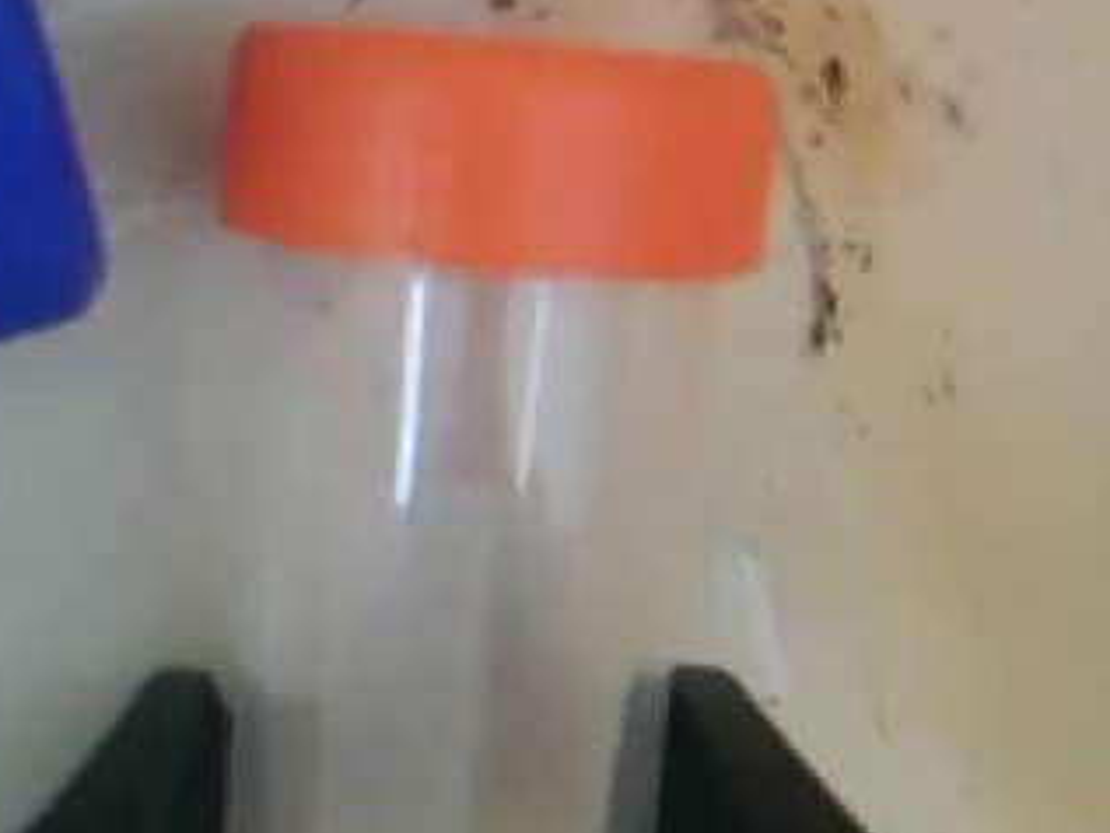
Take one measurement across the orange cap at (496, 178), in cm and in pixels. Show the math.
Actual span ~ 1.2 cm
Edges: (487, 272), (510, 38)
Span in pixels = sqrt((510 - 487)**2 + (272 - 38)**2) = 235 px
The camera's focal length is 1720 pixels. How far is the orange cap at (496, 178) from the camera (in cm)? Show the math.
Depth = focal length * actual span / span in pixels = 1720 * 1.2 / 235 = 8.8 cm
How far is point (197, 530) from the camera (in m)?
0.12
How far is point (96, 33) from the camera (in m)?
0.11
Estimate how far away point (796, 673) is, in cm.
13.4
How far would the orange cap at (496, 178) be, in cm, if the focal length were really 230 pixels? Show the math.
Depth = focal length * actual span / span in pixels = 230 * 1.2 / 235 = 1.2 cm
